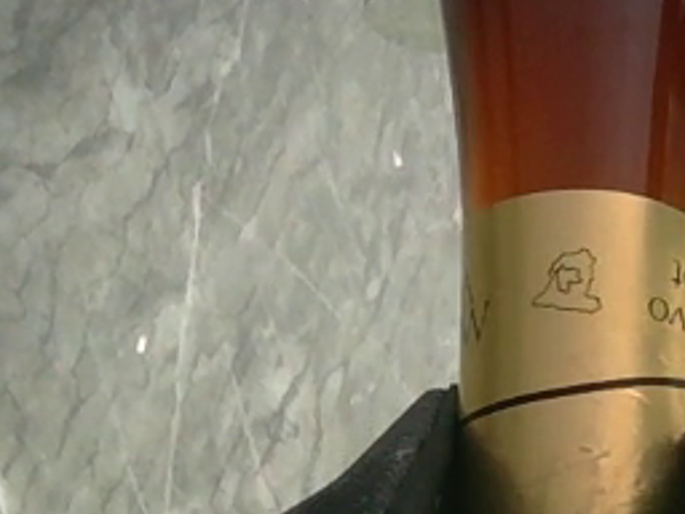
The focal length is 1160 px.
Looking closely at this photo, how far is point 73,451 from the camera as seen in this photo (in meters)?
0.276

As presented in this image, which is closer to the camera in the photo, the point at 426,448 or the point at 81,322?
the point at 426,448

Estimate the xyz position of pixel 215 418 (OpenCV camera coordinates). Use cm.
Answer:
(-3.1, 4.2, 31.4)

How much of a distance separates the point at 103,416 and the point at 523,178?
17.6cm

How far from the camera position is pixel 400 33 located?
0.966 feet

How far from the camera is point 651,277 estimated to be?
0.124 m

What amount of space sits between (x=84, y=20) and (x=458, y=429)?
0.197 meters

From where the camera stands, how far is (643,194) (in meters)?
0.127

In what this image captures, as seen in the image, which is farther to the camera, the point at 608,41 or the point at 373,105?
the point at 373,105

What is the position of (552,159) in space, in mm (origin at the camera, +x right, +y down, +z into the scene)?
(24, -11, 129)

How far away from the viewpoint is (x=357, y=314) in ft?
1.218

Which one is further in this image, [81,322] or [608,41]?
[81,322]

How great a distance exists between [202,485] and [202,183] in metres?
0.078

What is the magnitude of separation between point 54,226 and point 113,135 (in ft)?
0.099

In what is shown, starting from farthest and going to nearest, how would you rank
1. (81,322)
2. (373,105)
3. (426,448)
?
(373,105)
(81,322)
(426,448)

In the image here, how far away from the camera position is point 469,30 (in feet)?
0.453

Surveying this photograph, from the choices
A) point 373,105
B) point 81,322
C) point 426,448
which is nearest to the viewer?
point 426,448

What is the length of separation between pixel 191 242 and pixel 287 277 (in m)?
0.039

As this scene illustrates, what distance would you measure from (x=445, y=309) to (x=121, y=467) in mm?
157

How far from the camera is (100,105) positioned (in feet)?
0.969

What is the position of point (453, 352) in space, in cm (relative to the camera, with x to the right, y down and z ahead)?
(4.0, 3.4, 41.6)

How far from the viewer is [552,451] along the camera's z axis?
11.9 centimetres

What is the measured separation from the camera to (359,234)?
0.376m
